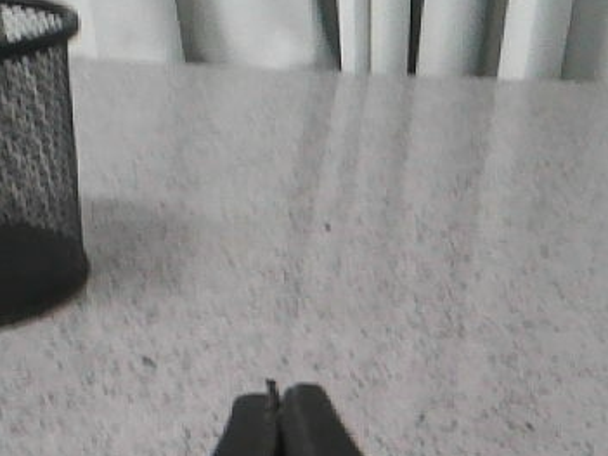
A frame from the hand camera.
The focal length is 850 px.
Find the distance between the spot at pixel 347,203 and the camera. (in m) Roughly 0.395 m from the viewpoint.
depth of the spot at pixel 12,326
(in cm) The spot at pixel 12,326 sits about 29.0 cm away.
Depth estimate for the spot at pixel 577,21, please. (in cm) The depth is 60.7 cm.
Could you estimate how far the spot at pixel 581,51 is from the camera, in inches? Roughly 24.3 in.
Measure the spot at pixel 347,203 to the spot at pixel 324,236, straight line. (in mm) It's about 36 mm.
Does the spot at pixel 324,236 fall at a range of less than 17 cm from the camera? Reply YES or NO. NO
